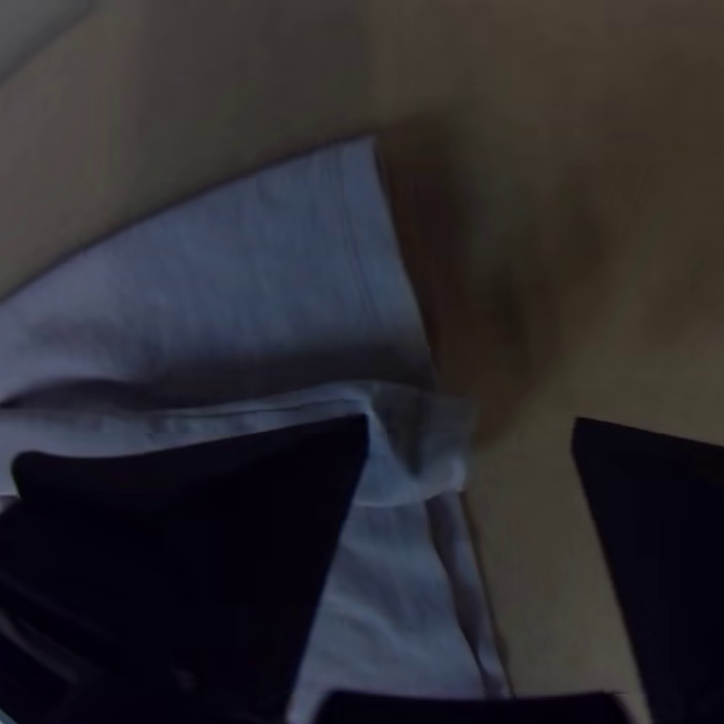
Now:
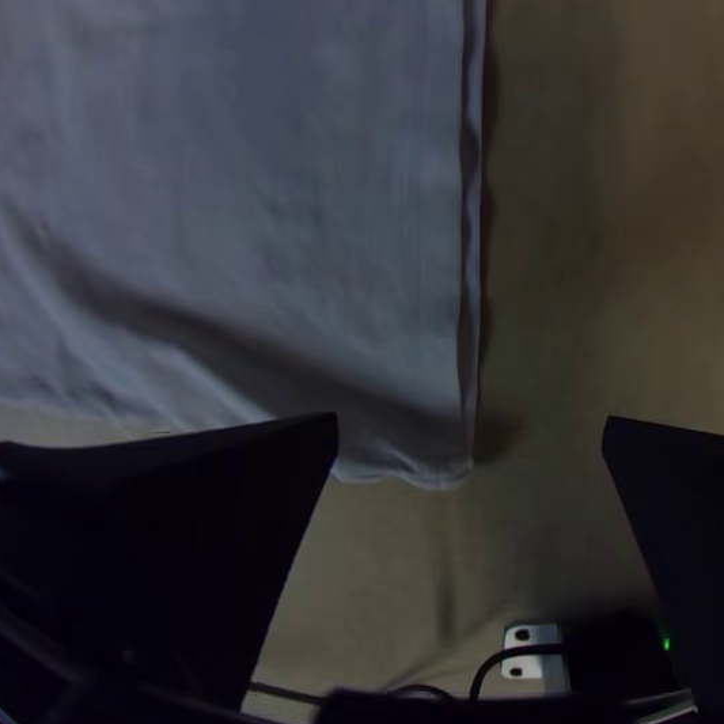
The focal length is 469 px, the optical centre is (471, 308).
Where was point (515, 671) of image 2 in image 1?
out of view
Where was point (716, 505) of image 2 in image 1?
on the gripper
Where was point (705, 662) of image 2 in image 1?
on the gripper
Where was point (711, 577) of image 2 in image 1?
on the gripper
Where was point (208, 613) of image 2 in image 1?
on the gripper
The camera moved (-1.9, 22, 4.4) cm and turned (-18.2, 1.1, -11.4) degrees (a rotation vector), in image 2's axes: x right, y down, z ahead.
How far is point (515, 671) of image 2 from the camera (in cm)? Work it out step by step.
Same point in image 1: out of view, so can't triangulate
Depth by eye ≈ 20.5 cm
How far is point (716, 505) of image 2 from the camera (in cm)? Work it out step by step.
Same point in image 1: it moves with the camera, so can't triangulate
Depth by eye ≈ 6.5 cm
